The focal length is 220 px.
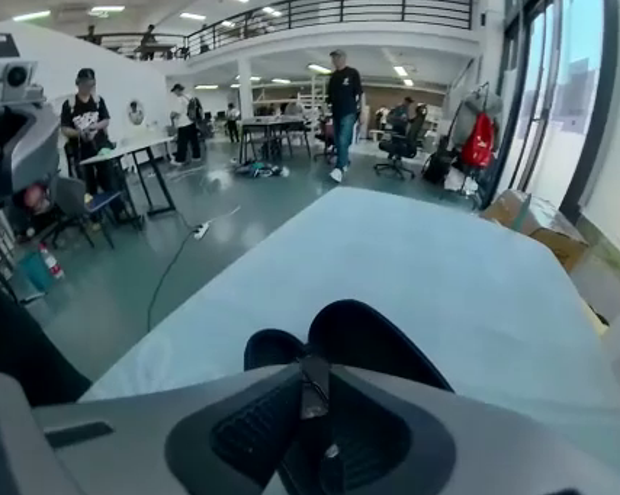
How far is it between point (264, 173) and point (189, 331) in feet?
10.08

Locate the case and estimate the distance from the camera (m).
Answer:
(366, 337), 0.180 m

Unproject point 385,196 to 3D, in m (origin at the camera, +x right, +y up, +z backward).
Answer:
(0.199, 0.136, -0.552)

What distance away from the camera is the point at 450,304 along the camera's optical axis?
261 mm

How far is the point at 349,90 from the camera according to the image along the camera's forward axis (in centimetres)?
250.5

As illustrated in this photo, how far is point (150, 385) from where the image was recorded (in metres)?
0.16

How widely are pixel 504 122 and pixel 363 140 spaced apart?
10.628 feet

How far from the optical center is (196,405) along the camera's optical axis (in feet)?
0.19

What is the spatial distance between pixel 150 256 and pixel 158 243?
178mm

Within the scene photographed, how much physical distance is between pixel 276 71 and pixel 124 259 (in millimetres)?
4991

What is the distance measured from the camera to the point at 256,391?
3.05 inches

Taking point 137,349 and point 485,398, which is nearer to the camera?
point 485,398

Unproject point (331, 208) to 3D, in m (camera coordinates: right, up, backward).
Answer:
(0.049, 0.089, -0.487)

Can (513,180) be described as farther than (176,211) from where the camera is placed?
No

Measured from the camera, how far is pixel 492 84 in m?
2.05

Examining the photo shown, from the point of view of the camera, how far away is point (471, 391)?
0.16 meters

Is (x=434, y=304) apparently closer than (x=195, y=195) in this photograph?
Yes

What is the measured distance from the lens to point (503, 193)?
973mm
